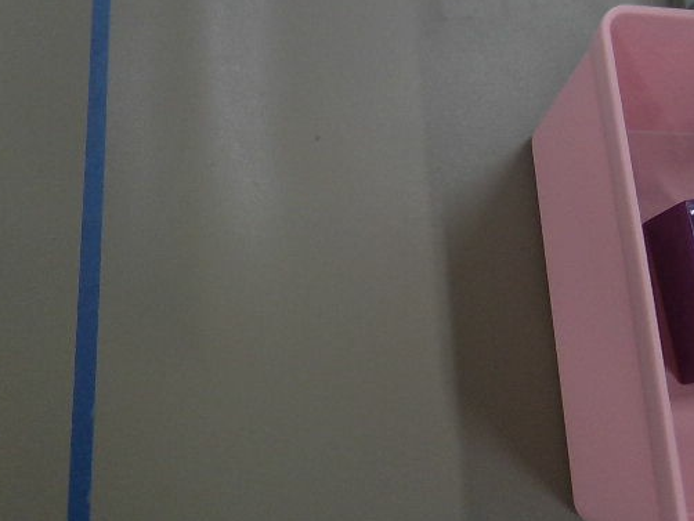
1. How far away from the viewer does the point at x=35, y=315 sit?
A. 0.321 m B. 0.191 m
A. 0.321 m
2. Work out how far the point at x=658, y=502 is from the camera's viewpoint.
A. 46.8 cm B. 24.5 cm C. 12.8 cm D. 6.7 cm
B. 24.5 cm
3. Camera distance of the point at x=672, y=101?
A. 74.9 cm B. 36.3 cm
B. 36.3 cm
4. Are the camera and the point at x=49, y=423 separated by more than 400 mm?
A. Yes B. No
B. No
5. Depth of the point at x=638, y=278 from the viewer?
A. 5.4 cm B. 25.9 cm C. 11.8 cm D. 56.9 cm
B. 25.9 cm
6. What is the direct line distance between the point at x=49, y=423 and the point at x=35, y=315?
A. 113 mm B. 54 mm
B. 54 mm
